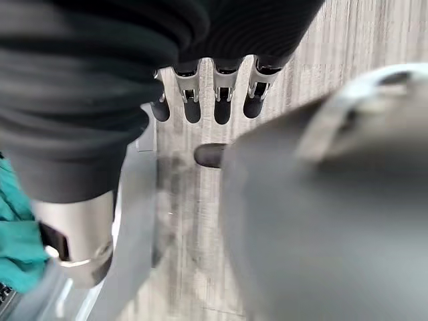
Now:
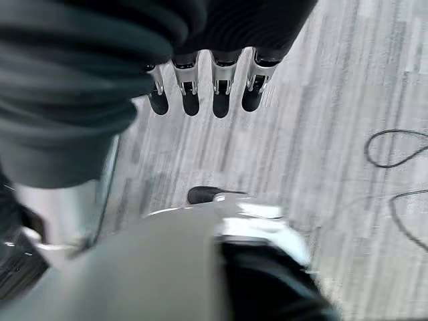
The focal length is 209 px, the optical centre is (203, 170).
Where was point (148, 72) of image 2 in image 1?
on the gripper
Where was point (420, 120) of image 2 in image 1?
out of view
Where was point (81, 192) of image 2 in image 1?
on the gripper
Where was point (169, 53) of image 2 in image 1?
on the gripper
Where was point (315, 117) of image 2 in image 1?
[411, 26]
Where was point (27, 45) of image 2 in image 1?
on the gripper
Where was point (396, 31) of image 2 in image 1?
out of view
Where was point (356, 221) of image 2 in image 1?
out of view
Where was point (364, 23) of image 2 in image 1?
out of view
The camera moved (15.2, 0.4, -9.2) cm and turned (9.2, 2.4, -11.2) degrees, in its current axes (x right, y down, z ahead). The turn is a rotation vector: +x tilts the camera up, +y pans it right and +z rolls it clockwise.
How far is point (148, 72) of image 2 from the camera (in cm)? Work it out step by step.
Same point in image 1: it moves with the camera, so can't triangulate
Estimated depth ≈ 6.0 cm
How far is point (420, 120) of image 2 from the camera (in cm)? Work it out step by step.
Same point in image 1: out of view, so can't triangulate
Estimated depth ≈ 51.3 cm
